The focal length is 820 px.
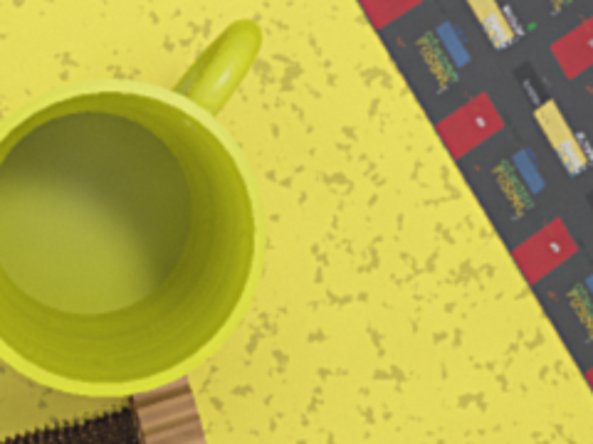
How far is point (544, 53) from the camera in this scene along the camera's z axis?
1234 mm

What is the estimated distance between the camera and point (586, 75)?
1.257m

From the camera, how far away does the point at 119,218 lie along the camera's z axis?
0.942 ft

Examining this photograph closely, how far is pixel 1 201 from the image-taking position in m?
0.274

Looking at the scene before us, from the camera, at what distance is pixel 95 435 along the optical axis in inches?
10.39

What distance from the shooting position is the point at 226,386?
0.308 metres

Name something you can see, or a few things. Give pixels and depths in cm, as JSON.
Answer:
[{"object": "mug", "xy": [114, 228], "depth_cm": 28.7}]
